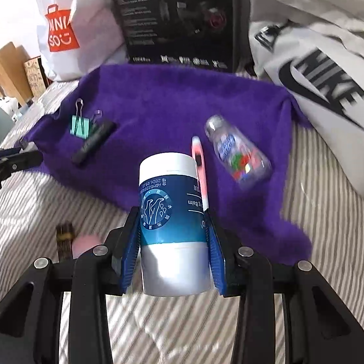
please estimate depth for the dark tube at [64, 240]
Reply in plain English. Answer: The distance between the lens and the dark tube at [64, 240] is 0.183 metres.
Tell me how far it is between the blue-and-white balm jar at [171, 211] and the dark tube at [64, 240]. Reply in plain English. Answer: The blue-and-white balm jar at [171, 211] and the dark tube at [64, 240] sit about 0.160 metres from each other.
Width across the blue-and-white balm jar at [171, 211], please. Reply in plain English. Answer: From the image, the width of the blue-and-white balm jar at [171, 211] is estimated at 0.032 metres.
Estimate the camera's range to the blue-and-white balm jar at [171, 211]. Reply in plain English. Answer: The distance from the camera to the blue-and-white balm jar at [171, 211] is 0.093 metres.
